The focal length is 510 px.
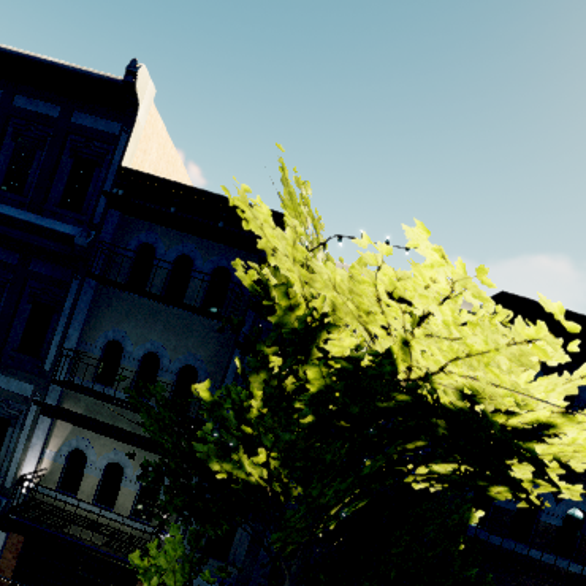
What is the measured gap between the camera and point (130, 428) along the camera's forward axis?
11.6m

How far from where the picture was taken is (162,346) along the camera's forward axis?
12.0 meters

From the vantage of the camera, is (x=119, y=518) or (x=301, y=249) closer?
(x=301, y=249)

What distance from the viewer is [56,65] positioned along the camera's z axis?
12845 millimetres

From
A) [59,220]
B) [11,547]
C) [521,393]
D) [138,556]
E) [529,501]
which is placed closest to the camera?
[521,393]

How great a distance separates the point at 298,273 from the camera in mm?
5352

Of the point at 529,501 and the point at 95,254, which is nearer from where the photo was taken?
the point at 529,501

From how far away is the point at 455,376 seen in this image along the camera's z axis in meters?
4.38

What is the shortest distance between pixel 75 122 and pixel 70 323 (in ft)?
16.3

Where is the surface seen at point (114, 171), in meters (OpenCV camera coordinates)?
(-4.40, -2.88, 12.63)

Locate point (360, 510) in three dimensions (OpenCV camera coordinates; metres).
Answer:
(1.19, 3.91, 8.72)

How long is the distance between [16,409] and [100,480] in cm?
268

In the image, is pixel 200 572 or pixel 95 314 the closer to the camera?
pixel 200 572

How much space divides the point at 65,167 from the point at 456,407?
1162 centimetres

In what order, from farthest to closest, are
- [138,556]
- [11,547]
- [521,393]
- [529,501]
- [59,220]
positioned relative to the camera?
[59,220], [11,547], [138,556], [529,501], [521,393]

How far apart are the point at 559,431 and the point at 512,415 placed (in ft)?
1.68

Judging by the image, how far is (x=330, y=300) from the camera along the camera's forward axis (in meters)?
5.21

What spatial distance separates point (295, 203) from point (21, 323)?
28.0ft

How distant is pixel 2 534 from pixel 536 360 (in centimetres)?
1169

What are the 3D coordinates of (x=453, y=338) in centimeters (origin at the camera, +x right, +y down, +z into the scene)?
(123, 38, 406)

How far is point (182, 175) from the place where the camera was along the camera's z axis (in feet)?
57.4

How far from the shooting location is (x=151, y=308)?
1217 cm

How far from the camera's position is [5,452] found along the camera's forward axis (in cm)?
1137
